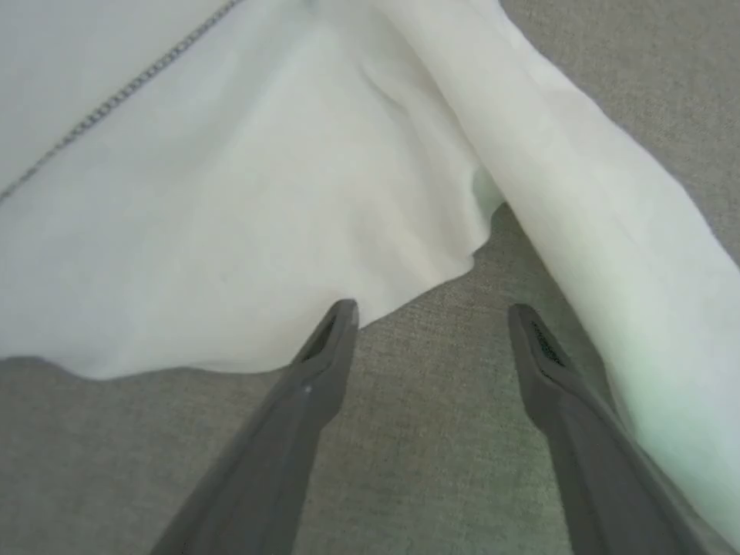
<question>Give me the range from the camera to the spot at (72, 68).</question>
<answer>12.4cm.</answer>
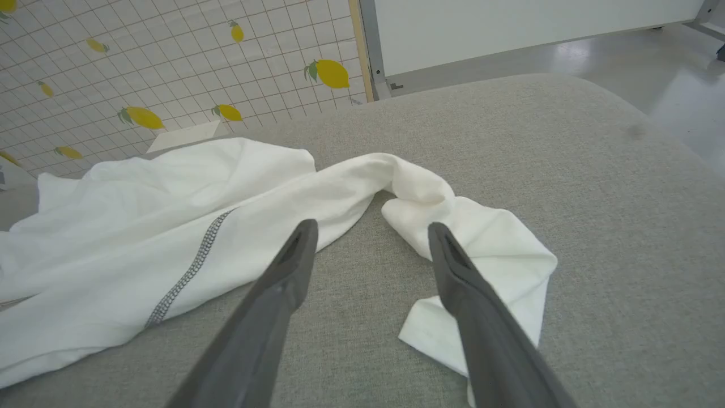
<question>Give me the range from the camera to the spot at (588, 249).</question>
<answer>19.0cm.</answer>
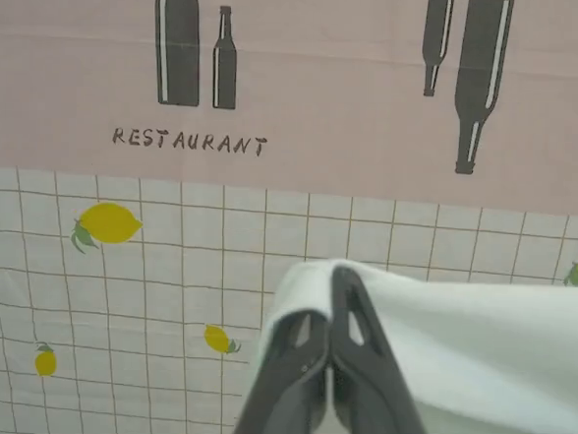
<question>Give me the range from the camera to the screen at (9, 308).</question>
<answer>63.4cm.</answer>
